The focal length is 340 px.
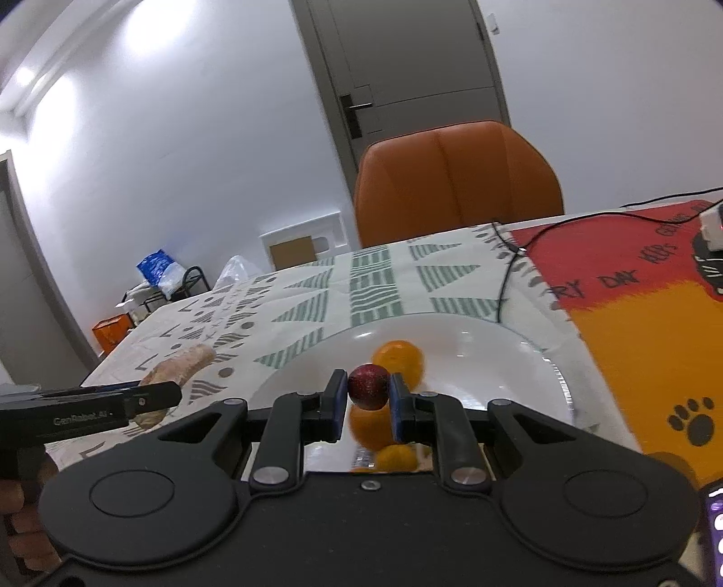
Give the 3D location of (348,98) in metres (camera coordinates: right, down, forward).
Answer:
(-0.111, -0.972, 1.441)

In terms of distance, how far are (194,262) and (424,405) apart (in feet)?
6.93

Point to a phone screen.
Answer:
[716, 533]

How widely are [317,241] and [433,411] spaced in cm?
173.4

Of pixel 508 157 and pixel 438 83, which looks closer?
pixel 508 157

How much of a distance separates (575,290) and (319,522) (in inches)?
13.43

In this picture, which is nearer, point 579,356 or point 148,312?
point 579,356

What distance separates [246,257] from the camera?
1853mm

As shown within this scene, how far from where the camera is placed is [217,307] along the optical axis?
503 millimetres

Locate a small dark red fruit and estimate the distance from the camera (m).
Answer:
(368, 391), 0.125 m

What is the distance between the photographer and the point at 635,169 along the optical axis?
27.62 inches

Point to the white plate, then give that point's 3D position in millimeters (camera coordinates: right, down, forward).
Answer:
[497, 356], at (85, 39, 213)

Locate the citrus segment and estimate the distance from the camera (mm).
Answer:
(400, 363), 227 mm

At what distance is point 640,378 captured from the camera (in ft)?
0.61

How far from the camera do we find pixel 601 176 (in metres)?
0.88

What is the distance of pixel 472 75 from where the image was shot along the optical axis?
1.35 m

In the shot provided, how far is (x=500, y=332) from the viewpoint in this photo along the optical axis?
0.22 metres

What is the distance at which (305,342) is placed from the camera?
0.34m

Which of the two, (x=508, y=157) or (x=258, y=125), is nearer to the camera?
(x=508, y=157)

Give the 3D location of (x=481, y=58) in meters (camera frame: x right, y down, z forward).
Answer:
(0.551, -1.186, 1.299)

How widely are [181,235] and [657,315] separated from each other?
2153 millimetres
